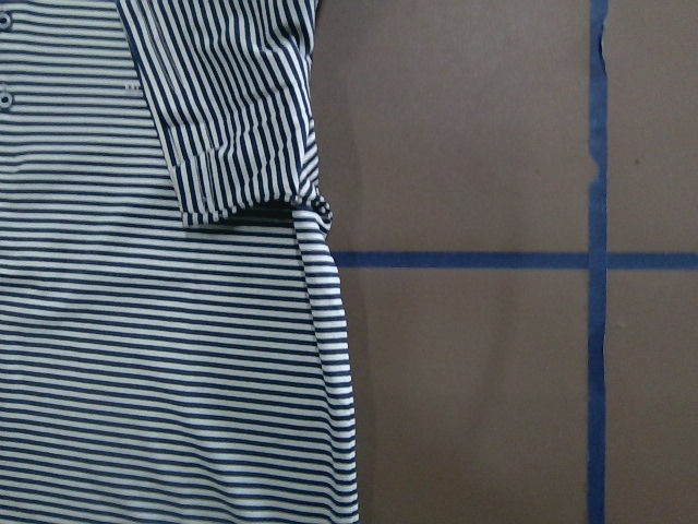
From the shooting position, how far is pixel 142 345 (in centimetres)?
30.8

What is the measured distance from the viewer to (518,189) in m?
0.293

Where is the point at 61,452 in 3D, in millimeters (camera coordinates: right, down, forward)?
(-178, 118, 310)

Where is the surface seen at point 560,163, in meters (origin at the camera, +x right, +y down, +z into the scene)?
(0.121, -0.056, 0.291)

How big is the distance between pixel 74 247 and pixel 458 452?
0.858 feet

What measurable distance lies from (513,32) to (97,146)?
0.260 meters

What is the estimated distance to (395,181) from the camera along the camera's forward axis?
0.300 m

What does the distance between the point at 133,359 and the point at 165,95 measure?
0.531 feet

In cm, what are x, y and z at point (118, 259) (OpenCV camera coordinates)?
(-14.2, -0.1, 30.8)

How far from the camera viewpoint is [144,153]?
1.019 ft

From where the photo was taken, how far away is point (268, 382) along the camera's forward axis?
29.9cm

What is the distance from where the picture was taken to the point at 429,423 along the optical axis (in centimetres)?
29.5

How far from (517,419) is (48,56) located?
0.363 meters

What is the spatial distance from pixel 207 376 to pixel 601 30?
30.7 centimetres

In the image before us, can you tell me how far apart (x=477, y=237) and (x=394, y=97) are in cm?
9.7

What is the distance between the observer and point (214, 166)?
293mm

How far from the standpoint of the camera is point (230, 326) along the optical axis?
30.3 cm

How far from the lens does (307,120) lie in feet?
0.938
